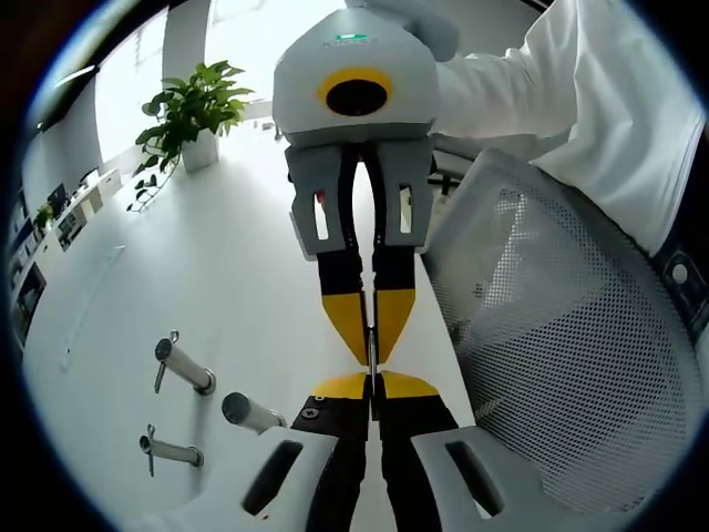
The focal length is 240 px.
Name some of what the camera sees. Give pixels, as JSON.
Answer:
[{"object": "grey mesh chair", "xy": [554, 334]}]

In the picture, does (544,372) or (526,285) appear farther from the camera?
(526,285)

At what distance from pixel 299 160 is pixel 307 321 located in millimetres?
153

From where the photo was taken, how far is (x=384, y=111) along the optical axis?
8.4 cm

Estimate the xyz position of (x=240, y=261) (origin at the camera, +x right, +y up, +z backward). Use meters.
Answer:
(-0.166, 0.012, -0.271)

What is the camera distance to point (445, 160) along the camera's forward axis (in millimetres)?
1521

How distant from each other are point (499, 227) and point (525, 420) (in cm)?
19.4

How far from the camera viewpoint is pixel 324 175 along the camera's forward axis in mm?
115

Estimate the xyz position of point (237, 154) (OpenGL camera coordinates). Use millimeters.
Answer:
(-447, 393, -633)

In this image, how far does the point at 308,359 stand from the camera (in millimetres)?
189

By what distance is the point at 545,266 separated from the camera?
0.17 metres

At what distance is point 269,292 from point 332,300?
149mm

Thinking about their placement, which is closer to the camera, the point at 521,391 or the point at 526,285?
the point at 521,391

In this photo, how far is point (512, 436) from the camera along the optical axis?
0.14 m

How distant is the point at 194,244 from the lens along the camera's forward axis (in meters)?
0.29

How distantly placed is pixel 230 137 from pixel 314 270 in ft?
3.65

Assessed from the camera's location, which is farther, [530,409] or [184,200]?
[184,200]

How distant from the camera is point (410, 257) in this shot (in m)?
0.12
